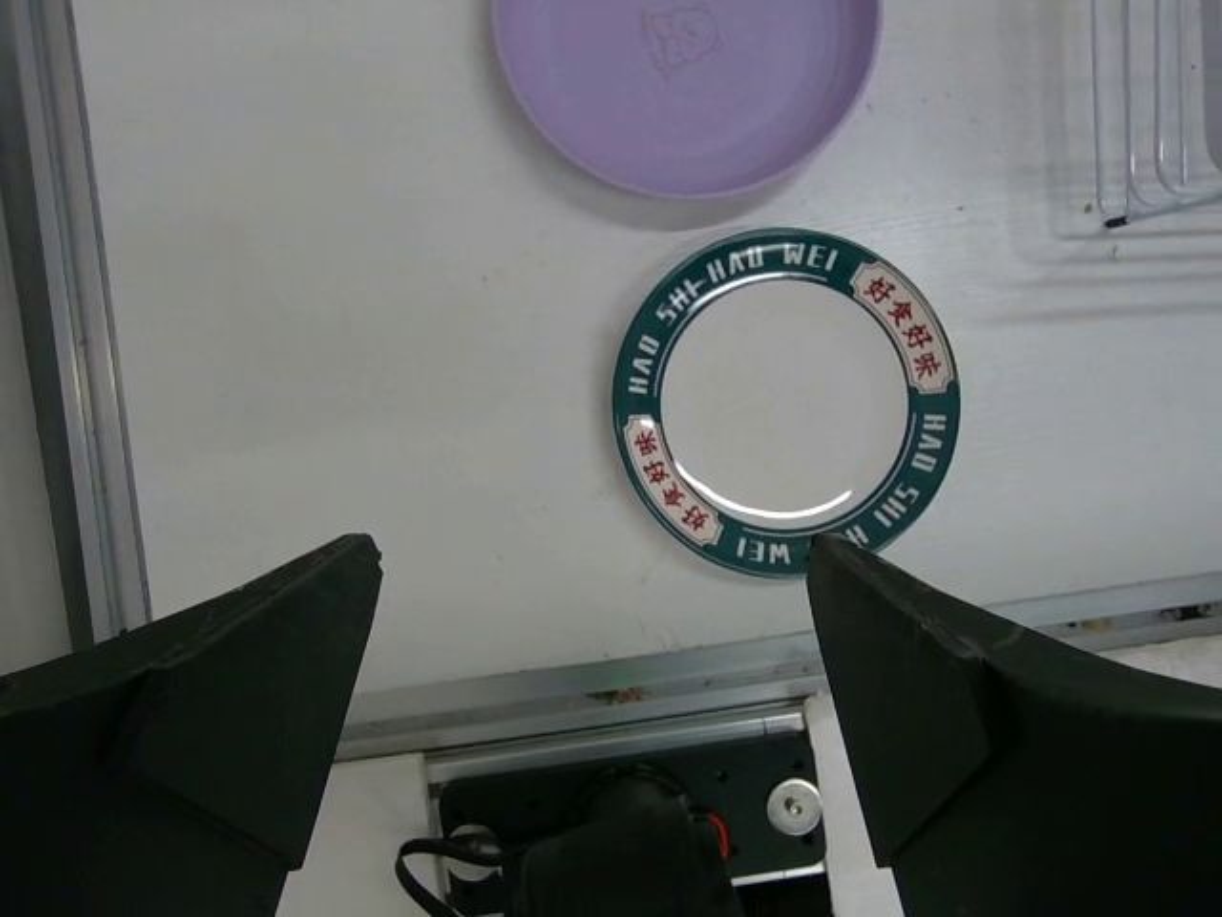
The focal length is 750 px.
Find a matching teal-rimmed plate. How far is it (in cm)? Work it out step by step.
Position in the image: (871, 383)
Edges: (622, 455), (947, 344)
Size in the image = sqrt((947 - 622)**2 + (455 - 344)**2) = 343 px
Physical size ~ 18.1 cm
Distance from the camera = focal length * physical size / size in the image = 750 * 18.1 / 343 = 39.6 cm
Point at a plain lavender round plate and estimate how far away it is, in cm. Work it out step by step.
Position in the image: (673, 100)
Edges: (520, 99), (854, 99)
Size in the image = 854 - 520 = 334 px
Physical size ~ 17.0 cm
Distance from the camera = focal length * physical size / size in the image = 750 * 17.0 / 334 = 38.2 cm
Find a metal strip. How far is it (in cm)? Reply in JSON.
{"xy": [48, 167], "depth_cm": 40.3}
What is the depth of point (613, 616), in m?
0.40
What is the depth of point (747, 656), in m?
0.40
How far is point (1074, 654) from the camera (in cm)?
8.5
